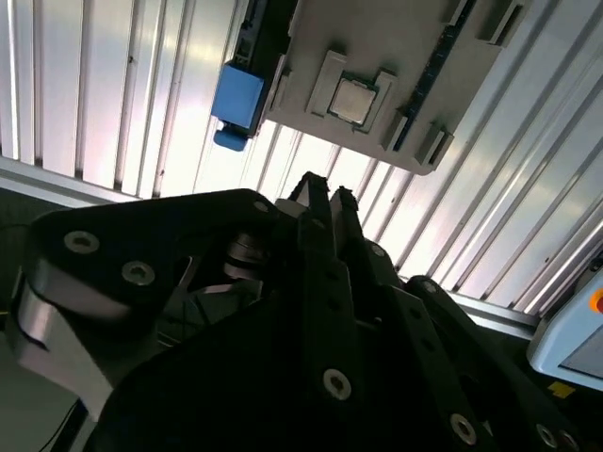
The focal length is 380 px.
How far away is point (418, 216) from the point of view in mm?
401

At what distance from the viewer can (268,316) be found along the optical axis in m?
0.082

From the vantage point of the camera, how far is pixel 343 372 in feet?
0.220

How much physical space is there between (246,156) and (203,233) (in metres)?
0.288

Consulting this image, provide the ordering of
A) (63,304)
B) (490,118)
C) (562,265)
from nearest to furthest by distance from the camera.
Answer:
(63,304) < (490,118) < (562,265)

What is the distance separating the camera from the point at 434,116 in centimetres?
34.0

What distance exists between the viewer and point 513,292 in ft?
1.475

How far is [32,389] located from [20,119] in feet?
5.002

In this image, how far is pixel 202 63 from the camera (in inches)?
12.95

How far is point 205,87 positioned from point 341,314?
310mm

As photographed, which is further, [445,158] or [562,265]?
[562,265]

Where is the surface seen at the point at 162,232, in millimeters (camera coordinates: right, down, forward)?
(-31, 2, 85)

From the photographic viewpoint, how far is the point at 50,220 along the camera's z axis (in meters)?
0.073

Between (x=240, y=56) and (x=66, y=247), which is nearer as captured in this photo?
(x=66, y=247)

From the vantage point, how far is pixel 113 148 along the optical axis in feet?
1.211

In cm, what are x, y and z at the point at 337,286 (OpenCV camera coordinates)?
(0.9, 1.5, 9.0)

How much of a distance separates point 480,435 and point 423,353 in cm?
1.8

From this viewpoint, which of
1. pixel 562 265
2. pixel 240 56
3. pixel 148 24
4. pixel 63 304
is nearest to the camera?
pixel 63 304

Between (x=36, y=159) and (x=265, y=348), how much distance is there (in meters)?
0.413

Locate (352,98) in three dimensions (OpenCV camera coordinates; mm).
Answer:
(46, -109, 324)

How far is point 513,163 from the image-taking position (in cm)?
36.8

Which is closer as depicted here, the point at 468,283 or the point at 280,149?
the point at 280,149

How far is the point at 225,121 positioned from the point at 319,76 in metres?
0.152
